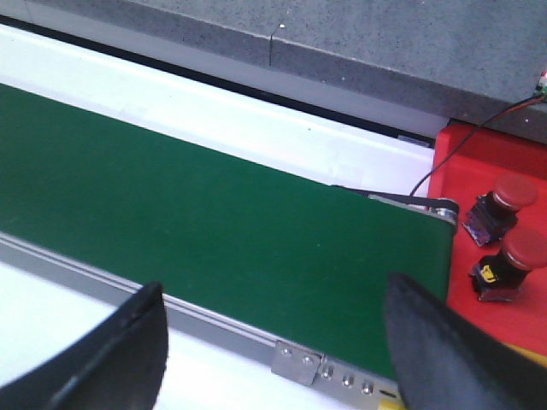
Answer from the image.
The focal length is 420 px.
distance from the surface at <490, 389> to the surface at <430, 90> ... 17in.
viewer distance to the surface at <533, 167> ... 19in.
true distance the surface at <233, 386> to the surface at <248, 152> ... 10in.
the surface at <211, 277> distance from lens ... 13in.
the surface at <430, 90> distance from lens ... 18in.
proximity winner the surface at <490, 389> vs the surface at <321, 39> ... The surface at <490, 389>.
closer to camera (the surface at <248, 152> vs the surface at <233, 386>) ... The surface at <233, 386>.
est. distance the surface at <211, 277> to the surface at <533, 167> ... 16in.
